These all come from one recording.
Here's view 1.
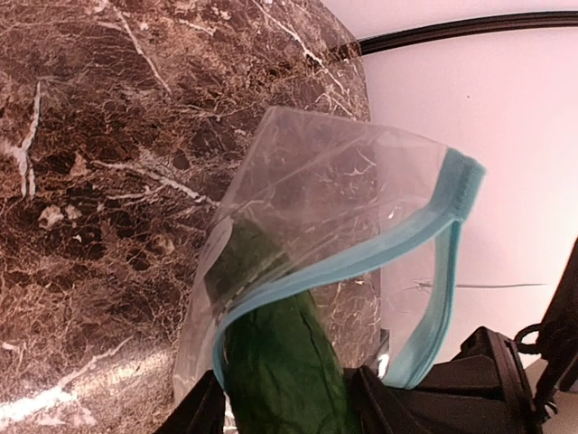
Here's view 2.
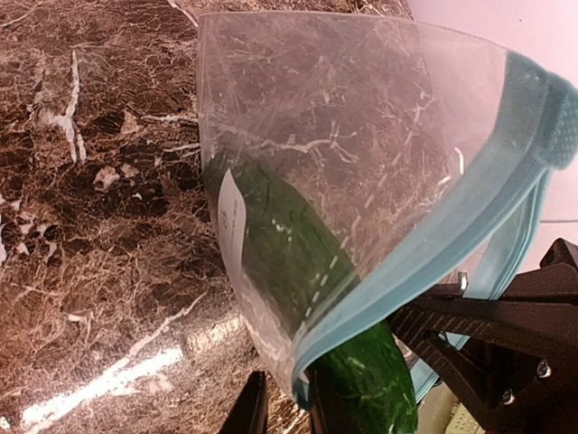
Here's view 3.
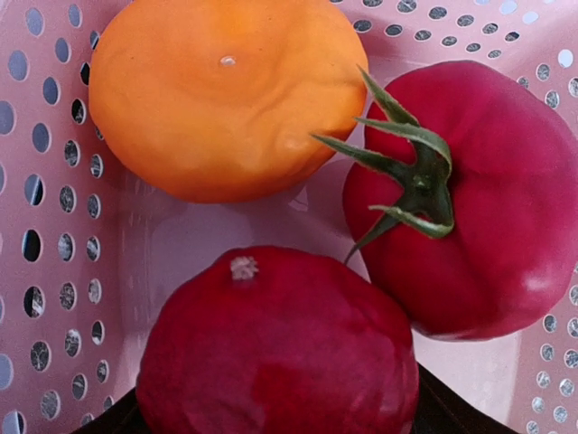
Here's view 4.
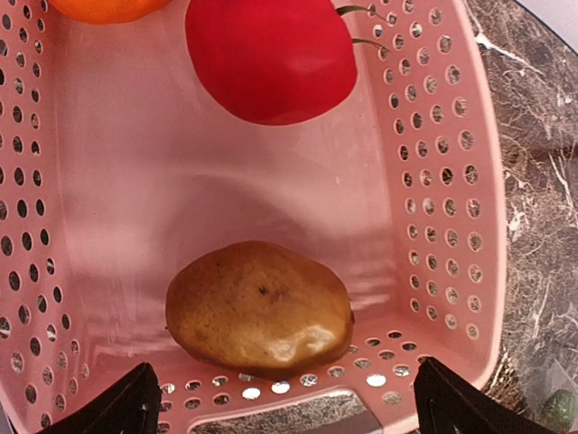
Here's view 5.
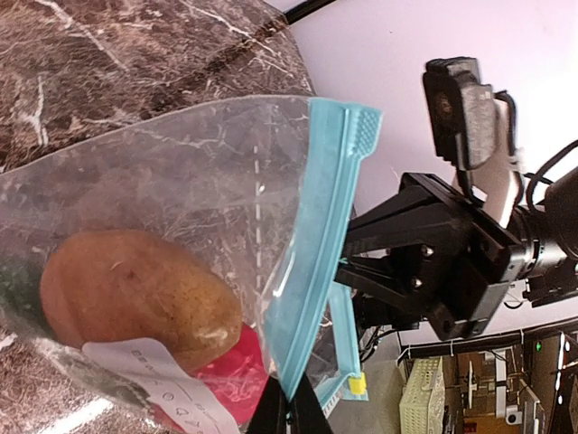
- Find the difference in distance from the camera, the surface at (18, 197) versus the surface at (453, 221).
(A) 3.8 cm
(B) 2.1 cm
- (A)
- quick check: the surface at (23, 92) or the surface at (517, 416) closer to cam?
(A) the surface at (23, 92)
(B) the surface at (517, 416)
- (A)
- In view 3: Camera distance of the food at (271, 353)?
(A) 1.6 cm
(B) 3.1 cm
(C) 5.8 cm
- (C)
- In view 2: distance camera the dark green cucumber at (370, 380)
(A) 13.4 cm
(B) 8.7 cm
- (B)
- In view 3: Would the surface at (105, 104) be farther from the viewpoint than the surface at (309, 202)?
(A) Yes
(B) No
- (B)
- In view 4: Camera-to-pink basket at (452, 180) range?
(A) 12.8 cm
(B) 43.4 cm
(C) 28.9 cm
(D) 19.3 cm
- (A)
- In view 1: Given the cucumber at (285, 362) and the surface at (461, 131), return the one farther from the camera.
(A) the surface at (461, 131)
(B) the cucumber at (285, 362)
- (A)
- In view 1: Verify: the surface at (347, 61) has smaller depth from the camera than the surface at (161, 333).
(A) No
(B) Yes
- (A)
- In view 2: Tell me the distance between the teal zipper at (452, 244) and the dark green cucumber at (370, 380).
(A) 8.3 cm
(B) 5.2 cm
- (B)
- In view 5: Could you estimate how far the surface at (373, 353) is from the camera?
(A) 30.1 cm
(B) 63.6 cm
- (B)
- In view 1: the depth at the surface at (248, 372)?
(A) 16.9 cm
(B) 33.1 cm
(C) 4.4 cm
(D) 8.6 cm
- (D)
